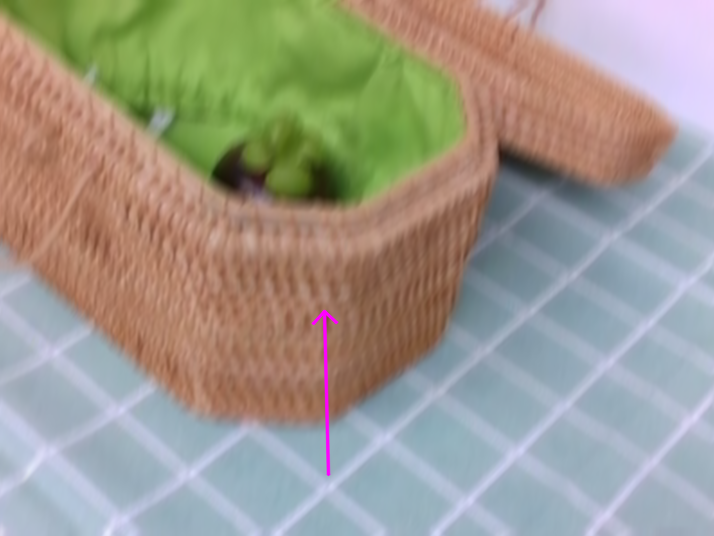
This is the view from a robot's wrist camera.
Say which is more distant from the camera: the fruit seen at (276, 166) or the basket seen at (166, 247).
fruit
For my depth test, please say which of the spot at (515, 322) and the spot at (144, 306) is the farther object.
spot at (515, 322)
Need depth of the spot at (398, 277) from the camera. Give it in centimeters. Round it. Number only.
47
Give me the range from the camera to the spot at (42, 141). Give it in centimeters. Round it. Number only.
48
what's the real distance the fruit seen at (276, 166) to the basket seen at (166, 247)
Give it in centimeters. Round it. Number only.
11
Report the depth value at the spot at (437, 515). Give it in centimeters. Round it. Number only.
49
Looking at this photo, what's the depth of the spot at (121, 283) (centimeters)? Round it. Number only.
49
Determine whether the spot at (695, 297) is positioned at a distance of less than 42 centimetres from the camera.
No.
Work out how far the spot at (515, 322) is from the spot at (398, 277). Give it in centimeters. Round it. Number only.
13
